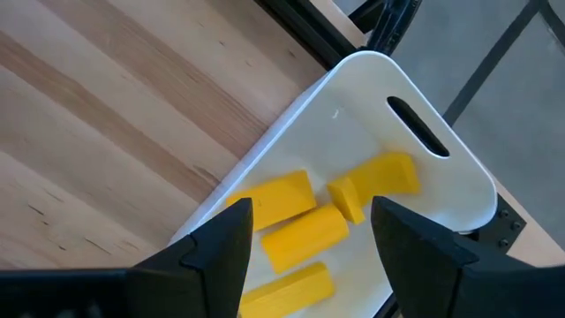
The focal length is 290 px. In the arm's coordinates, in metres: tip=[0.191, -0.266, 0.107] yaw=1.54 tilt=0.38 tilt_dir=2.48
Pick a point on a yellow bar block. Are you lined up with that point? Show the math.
Yellow bar block: pixel (283, 198)
Going straight down, the gripper lands at: (266, 175)
Error right in the image ≈ 0.011 m
Error up in the image ≈ -0.016 m
Image right, in the arm's axes = (cos(yaw), sin(yaw)) = (cos(1.54), sin(1.54)) = (0.031, 1.000)
Image up, in the arm's axes = (-sin(yaw), cos(yaw)) = (-1.000, 0.031)
Move = error right × image right + error up × image up = 0.011 × (0.031, 1.000) + (-0.016) × (-1.000, 0.031) = (0.016, 0.011) m
New position = tip + move = (0.191, -0.266) + (0.016, 0.011) = (0.207, -0.255) m
Distance to move = √(0.016² + 0.011²) = 0.019 m
Lined up (within 0.02 m)? 0.019 < 0.02, so yes
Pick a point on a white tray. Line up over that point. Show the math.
White tray: pixel (338, 126)
Going straight down, the gripper lands at: (266, 175)
Error right in the image ≈ 0.058 m
Error up in the image ≈ 0.039 m
Image right, in the arm's axes = (cos(yaw), sin(yaw)) = (cos(1.54), sin(1.54)) = (0.031, 1.000)
Image up, in the arm's axes = (-sin(yaw), cos(yaw)) = (-1.000, 0.031)
Move = error right × image right + error up × image up = 0.058 × (0.031, 1.000) + 0.039 × (-1.000, 0.031) = (-0.037, 0.059) m
New position = tip + move = (0.191, -0.266) + (-0.037, 0.059) = (0.154, -0.207) m
Distance to move = √((-0.037)² + 0.059²) = 0.070 m
Already lined up (within 0.02 m)? 0.070 ≥ 0.02, so no
